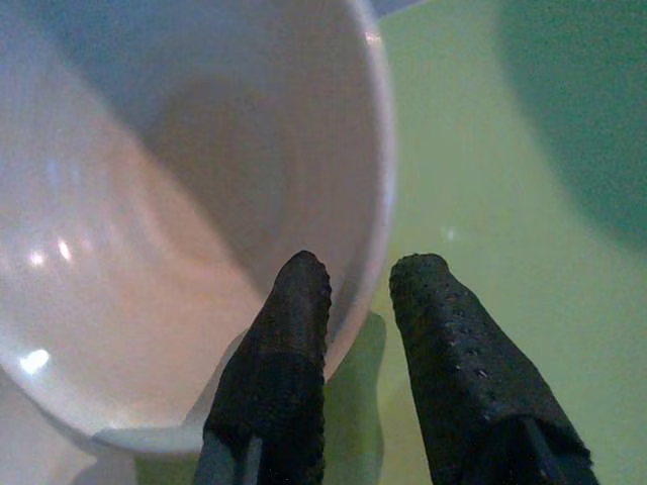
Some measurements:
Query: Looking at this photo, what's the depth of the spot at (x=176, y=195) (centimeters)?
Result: It's 14.9 centimeters away.
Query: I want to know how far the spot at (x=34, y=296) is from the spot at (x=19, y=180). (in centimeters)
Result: roughly 3.9 centimeters
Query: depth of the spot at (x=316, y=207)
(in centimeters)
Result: Close to 12.0 centimeters.
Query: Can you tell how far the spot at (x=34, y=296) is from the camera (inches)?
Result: Depth: 5.1 inches.
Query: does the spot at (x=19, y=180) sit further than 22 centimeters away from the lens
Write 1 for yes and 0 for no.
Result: 0
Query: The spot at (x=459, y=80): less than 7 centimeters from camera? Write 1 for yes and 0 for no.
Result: 0
